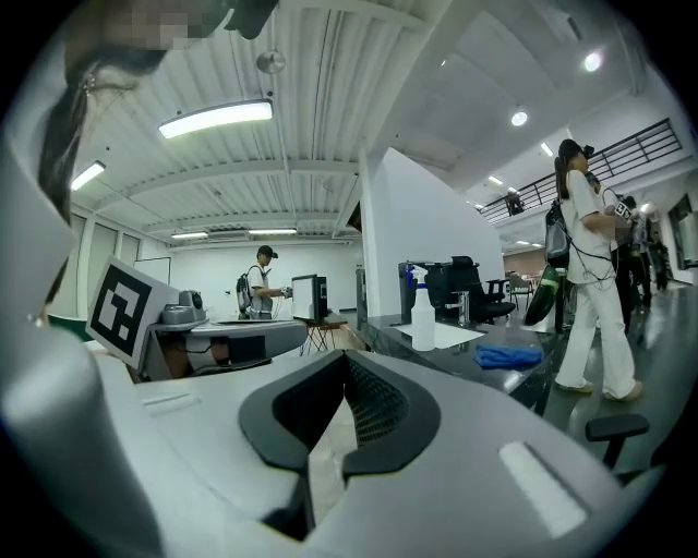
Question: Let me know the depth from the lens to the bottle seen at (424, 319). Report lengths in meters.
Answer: Looks like 0.499 m.

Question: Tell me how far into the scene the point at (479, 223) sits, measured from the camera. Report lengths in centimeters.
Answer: Roughly 324.3 cm from the viewpoint.

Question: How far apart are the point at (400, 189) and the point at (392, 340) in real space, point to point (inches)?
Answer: My estimate is 108.9 in.

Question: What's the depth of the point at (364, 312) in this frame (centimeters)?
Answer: Looks like 270.4 cm.

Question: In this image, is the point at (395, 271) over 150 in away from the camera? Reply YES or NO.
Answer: NO

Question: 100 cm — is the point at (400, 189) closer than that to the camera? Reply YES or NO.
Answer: NO

